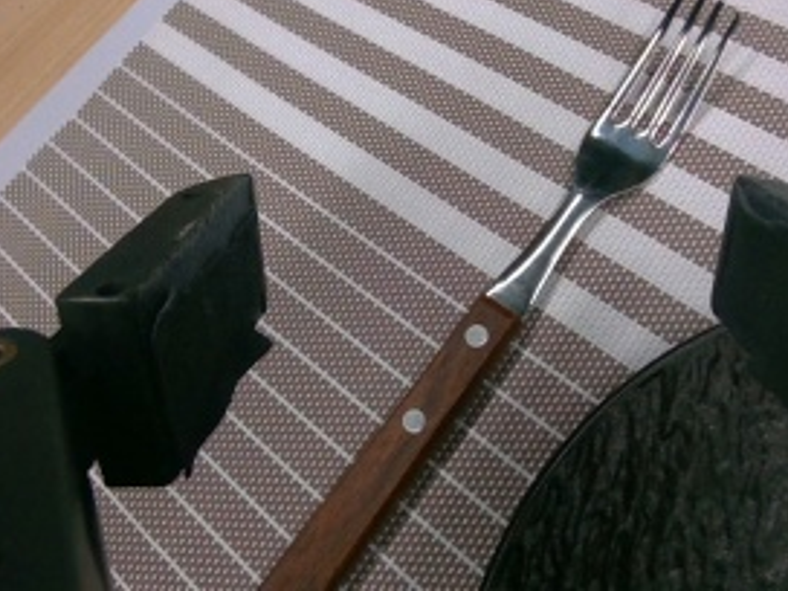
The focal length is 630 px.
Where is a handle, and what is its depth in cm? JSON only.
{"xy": [366, 491], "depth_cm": 15.8}
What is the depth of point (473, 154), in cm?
19.3
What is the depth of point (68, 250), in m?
0.210
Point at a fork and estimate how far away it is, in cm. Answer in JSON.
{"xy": [633, 140], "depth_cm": 18.3}
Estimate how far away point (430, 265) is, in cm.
18.2
